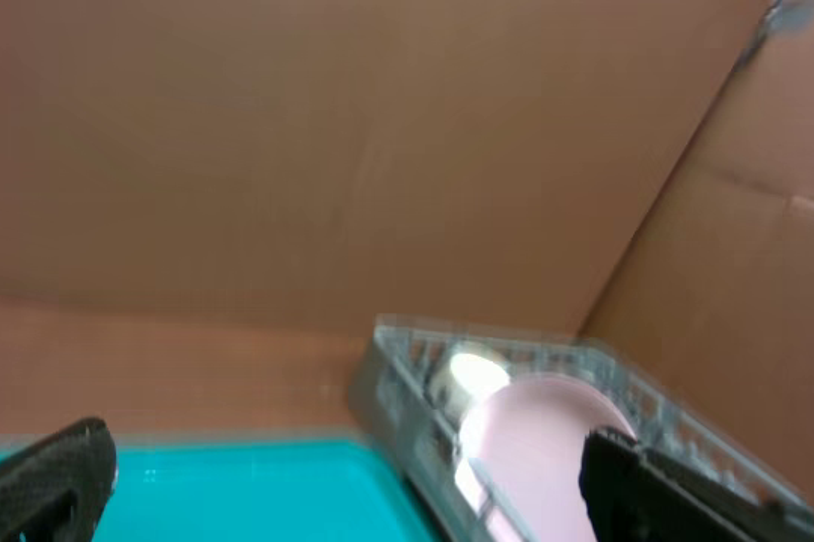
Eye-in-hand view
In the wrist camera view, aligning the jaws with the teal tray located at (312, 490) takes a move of 37 mm to the left and 338 mm down.
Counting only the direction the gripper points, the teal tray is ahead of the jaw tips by 272 mm.
